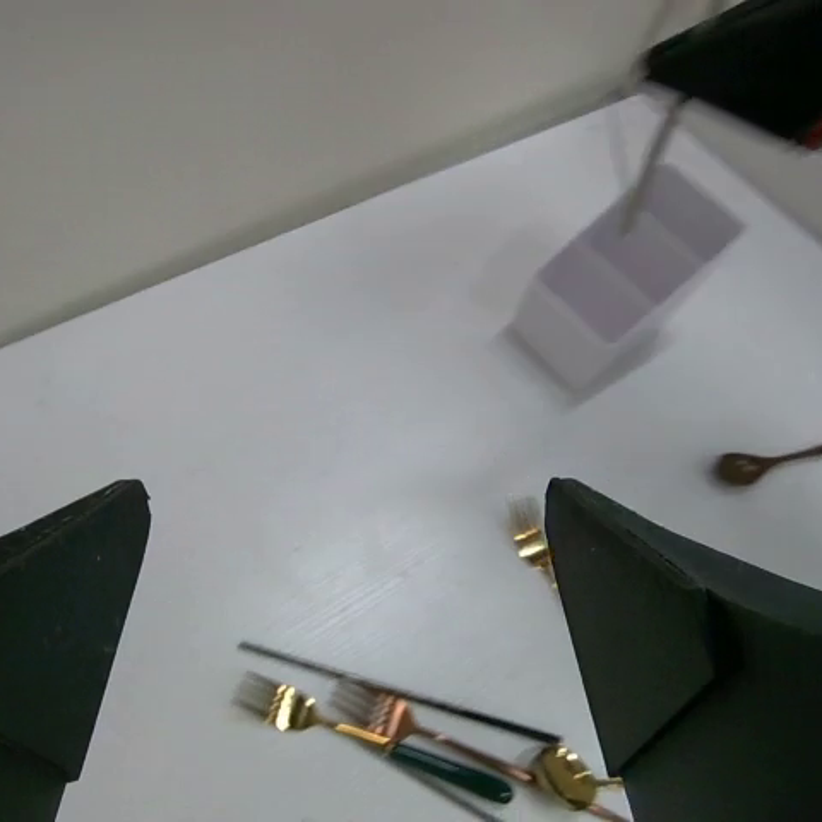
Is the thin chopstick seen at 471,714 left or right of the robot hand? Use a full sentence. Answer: The lateral correction needed for the thin chopstick seen at 471,714 is to the right.
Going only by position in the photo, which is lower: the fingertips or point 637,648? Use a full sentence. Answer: Point 637,648 is lower in the photo.
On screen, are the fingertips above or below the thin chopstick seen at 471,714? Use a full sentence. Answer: The fingertips appear above the thin chopstick seen at 471,714 in the photo.
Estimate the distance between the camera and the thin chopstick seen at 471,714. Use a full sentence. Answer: Along the camera's viewing axis, the thin chopstick seen at 471,714 is 45.4 centimeters out.
